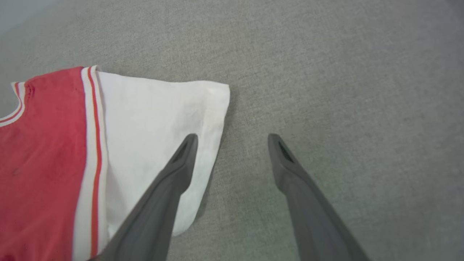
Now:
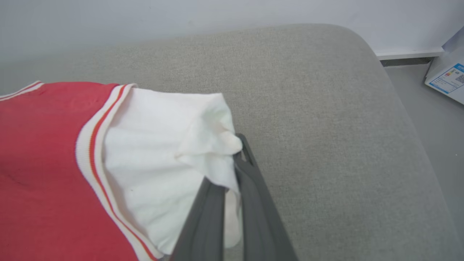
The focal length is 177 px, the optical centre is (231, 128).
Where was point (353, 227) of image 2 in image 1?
[361, 98]
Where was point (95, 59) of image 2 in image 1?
[40, 17]
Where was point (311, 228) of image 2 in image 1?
[304, 111]
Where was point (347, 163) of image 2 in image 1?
[342, 26]
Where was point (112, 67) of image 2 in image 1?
[55, 16]
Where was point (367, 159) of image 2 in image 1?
[368, 16]
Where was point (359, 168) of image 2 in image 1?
[358, 28]
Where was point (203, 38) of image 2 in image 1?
out of view
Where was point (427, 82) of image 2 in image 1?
out of view
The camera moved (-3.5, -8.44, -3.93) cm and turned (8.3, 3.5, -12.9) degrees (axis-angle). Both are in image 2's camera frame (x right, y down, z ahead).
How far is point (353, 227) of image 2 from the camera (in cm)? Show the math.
In image 1: (361, 98)
Lens distortion: small
Corrected for the turn = (361, 98) rotated by (-8.3, -3.5, 12.9) degrees = (345, 152)
Shift in y = 152 - 227 = -75 px
Pixels from centre = 152 - 128 = 24 px
Depth = (focal length · move down - pixels from centre · move ahead) / shift = (177 · (-8.44) - 24 · (-3.93)) / (-75) = (-1493.88 - (-94.32)) / (-75) = -1399.56 / (-75) = 18.7 cm
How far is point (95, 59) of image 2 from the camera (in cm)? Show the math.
In image 1: (40, 17)
Lens distortion: too large to triangulate
Depth ≈ 31.4 cm
